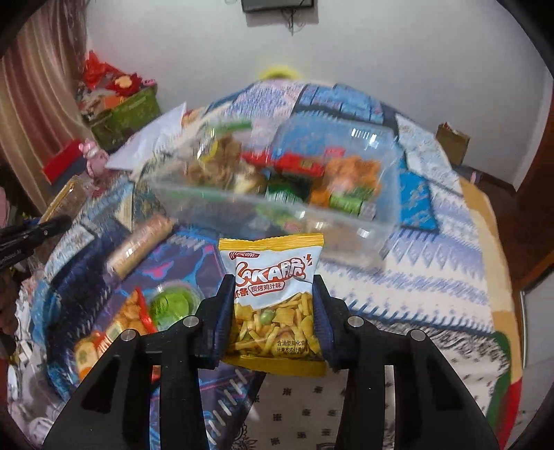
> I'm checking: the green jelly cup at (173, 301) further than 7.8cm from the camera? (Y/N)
Y
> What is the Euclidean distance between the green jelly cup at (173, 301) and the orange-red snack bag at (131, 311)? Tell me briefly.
About 4.0cm.
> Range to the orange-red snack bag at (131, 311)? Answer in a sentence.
The camera is 14.0cm from the orange-red snack bag at (131, 311).
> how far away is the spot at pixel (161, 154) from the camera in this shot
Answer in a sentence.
It's about 37.7cm away.
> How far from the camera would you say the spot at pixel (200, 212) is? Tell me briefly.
About 22.2cm.
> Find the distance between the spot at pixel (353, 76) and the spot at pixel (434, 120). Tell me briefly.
approx 61.3cm
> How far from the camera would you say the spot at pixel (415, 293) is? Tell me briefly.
16.1cm from the camera.
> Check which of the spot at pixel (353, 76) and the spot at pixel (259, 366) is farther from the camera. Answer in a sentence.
The spot at pixel (353, 76) is the more distant one.
